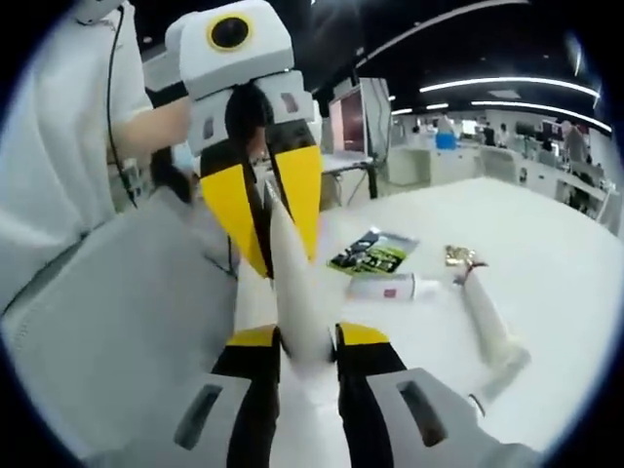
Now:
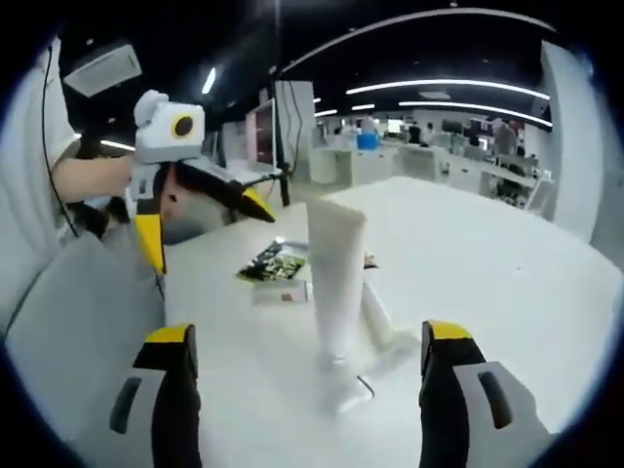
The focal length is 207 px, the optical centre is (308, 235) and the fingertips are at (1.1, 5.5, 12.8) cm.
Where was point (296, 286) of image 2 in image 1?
[401, 281]
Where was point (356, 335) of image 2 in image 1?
[464, 343]
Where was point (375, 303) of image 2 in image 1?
[488, 307]
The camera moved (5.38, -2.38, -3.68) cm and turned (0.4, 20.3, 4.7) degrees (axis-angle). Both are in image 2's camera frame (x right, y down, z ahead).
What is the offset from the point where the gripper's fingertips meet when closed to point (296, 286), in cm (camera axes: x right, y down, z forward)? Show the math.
Match in image 1: (401, 281)
Lens distortion: too large to triangulate
Depth by eye ≈ 30.4 cm
Right of the camera = (x - centre x) × depth / focal length = (296 - 308) × 30.4 / 207 = -1.8 cm
Down from the camera = (y - centre y) × depth / focal length = (286 - 235) × 30.4 / 207 = 7.5 cm
From the fingertips = (right, down, depth) - fingertips = (-1.8, 7.5, 30.4) - (1.1, 5.5, 12.8) = (-2.9, 2.0, 17.6) cm
Between the fingers? no
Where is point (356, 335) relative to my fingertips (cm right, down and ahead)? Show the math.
Match in image 1: (464, 343)
Lens distortion: too large to triangulate
Depth by eye ≈ 24.4 cm
Right of the camera ≈ 6.3 cm
Down from the camera ≈ 13.1 cm
From the fingertips = (right, down, depth) - fingertips = (6.3, 13.1, 24.4) - (1.1, 5.5, 12.8) = (5.2, 7.6, 11.6) cm
Between the fingers? no
